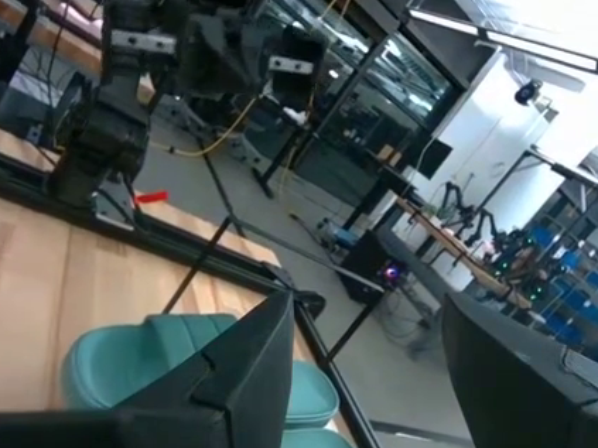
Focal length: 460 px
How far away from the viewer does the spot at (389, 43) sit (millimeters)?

4837

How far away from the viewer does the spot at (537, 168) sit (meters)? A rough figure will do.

4.38

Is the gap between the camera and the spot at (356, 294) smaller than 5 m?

Yes

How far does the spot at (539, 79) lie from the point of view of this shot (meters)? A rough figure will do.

4.63

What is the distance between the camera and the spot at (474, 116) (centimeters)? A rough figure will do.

484

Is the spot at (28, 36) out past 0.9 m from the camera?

Yes

